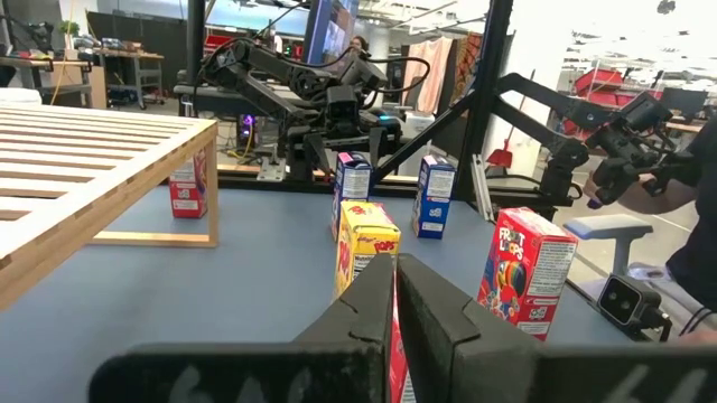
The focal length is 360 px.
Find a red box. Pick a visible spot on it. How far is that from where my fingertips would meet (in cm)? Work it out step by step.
Where the fingertips would meet: at (395, 268), depth: about 11.0 cm
Red box: at (533, 246), depth: about 34.2 cm
Forward = object depth - fingertip depth = 34.2 - 11.0 = 23.2 cm
Right of the fingertips: about 15.3 cm
Down from the fingertips: about 2.0 cm
Distance = sqrt(forward^2 + right^2 + down^2) = sqrt(23.2^2 + 15.3^2 + 2.0^2) = 27.9 cm
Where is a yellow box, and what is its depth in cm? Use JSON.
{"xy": [370, 234], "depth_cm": 30.4}
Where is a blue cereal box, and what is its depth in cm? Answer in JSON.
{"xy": [352, 183], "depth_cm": 50.0}
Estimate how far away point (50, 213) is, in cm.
15.7
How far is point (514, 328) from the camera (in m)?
0.06
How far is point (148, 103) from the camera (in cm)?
435.9
